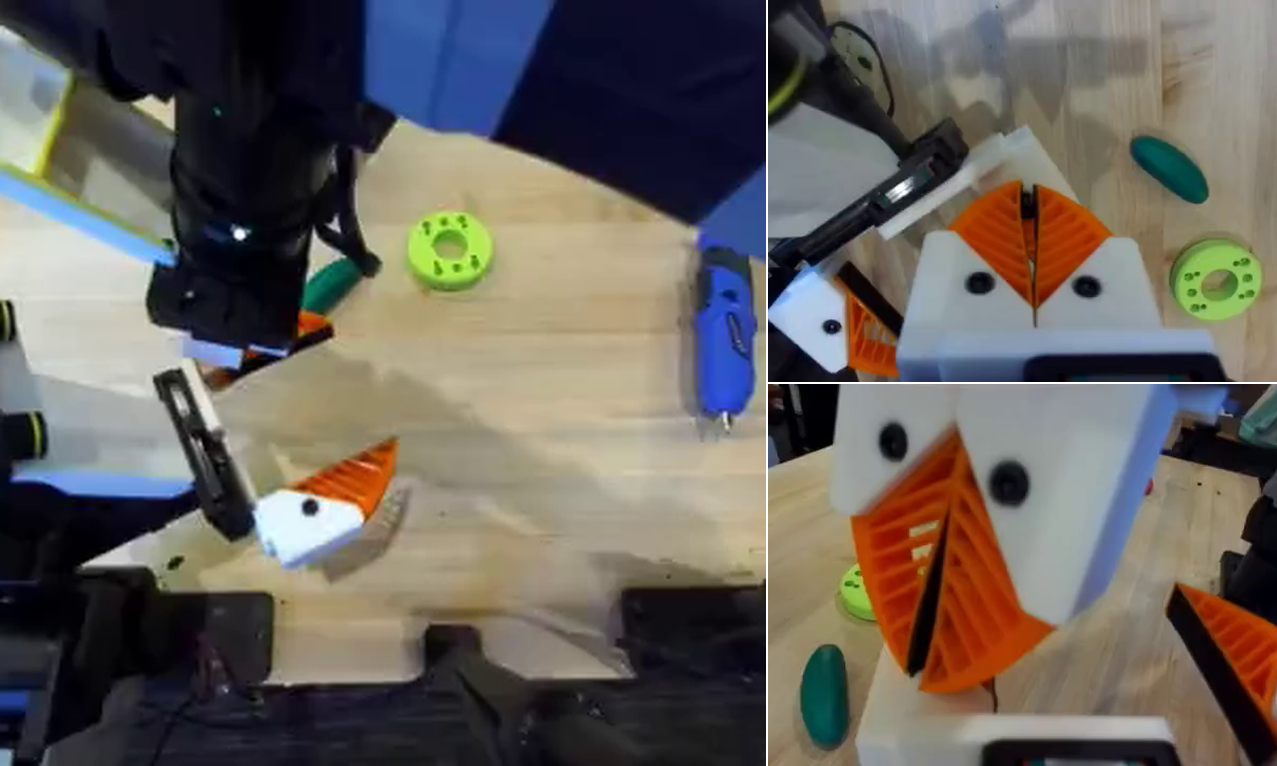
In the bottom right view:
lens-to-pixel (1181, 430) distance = 1.58 metres
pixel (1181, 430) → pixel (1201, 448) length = 0.14 metres
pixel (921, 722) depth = 0.11 metres
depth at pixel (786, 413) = 2.10 metres
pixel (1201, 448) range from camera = 1.49 metres
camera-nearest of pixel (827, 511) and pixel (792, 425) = pixel (827, 511)
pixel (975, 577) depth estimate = 0.12 metres
